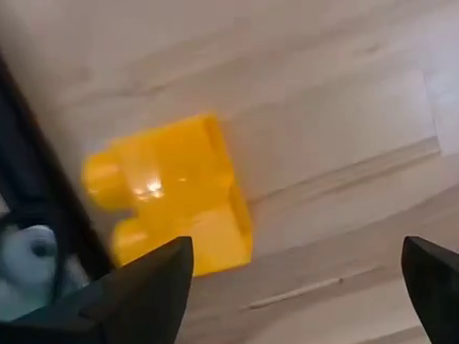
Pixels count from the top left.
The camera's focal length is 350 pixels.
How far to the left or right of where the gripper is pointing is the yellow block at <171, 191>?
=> 48mm to the left
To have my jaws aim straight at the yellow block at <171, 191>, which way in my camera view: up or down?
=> up
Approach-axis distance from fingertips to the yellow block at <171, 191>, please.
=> about 27mm
